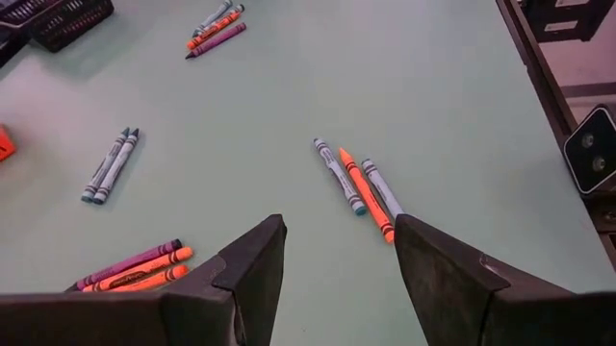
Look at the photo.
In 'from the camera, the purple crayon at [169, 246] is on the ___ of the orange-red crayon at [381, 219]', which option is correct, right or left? Left.
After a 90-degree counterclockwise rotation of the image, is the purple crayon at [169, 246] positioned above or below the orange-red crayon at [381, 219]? Below.
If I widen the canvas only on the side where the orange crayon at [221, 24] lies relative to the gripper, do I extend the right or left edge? Left.
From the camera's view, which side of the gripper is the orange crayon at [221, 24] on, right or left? Left.
